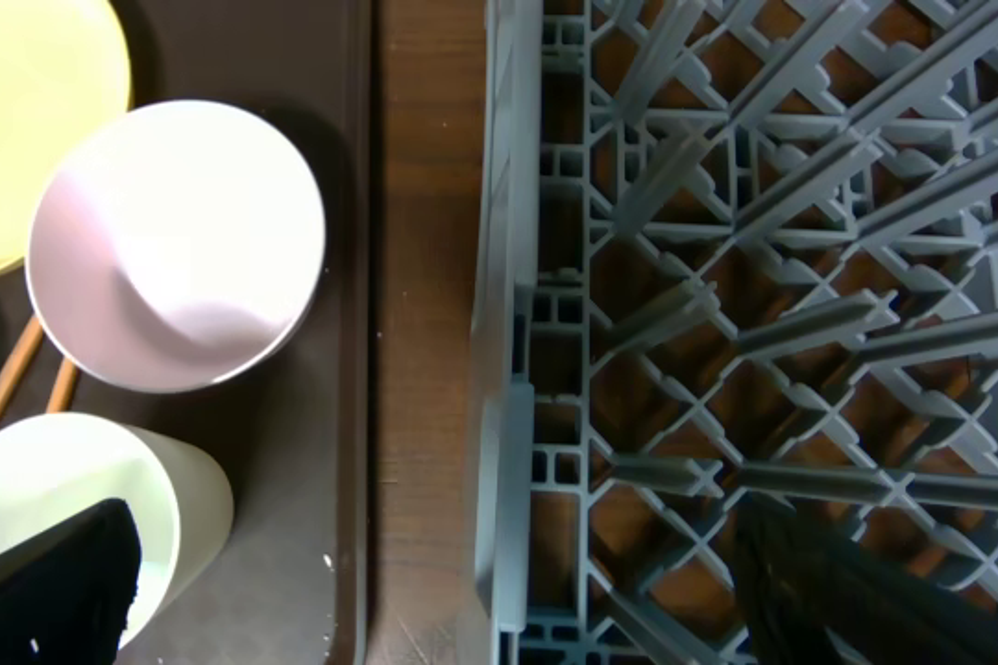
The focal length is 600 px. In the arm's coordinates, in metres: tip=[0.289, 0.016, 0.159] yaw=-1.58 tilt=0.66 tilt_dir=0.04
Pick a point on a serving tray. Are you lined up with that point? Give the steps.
Serving tray: pixel (344, 370)
Spot straight below the gripper: (435, 500)
Offset right in the picture ≈ -0.041 m
Offset up in the picture ≈ 0.056 m
Picture right, in the arm's axes = (cos(yaw), sin(yaw)) = (cos(-1.58), sin(-1.58)) = (-0.009, -1.000)
Picture up, in the arm's axes = (-sin(yaw), cos(yaw)) = (1.000, -0.009)
Move = offset right × picture right + offset up × picture up = -0.041 × (-0.009, -1.000) + 0.056 × (1.000, -0.009) = (0.056, 0.040) m
New position = tip + move = (0.289, 0.016) + (0.056, 0.040) = (0.345, 0.056) m
Length of the move = √(0.056² + 0.040²) = 0.069 m
Lined up (within 0.02 m)? 0.069 ≥ 0.02, so no
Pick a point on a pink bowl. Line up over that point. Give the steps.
Pink bowl: pixel (178, 241)
Spot straight below the gripper: (435, 500)
Offset right in the picture ≈ -0.119 m
Offset up in the picture ≈ 0.114 m
Picture right, in the arm's axes = (cos(yaw), sin(yaw)) = (cos(-1.58), sin(-1.58)) = (-0.009, -1.000)
Picture up, in the arm's axes = (-sin(yaw), cos(yaw)) = (1.000, -0.009)
Move = offset right × picture right + offset up × picture up = -0.119 × (-0.009, -1.000) + 0.114 × (1.000, -0.009) = (0.115, 0.118) m
New position = tip + move = (0.289, 0.016) + (0.115, 0.118) = (0.404, 0.134) m
Length of the move = √(0.115² + 0.118²) = 0.165 m
Lined up before moving (within 0.02 m)? 0.165 ≥ 0.02, so no
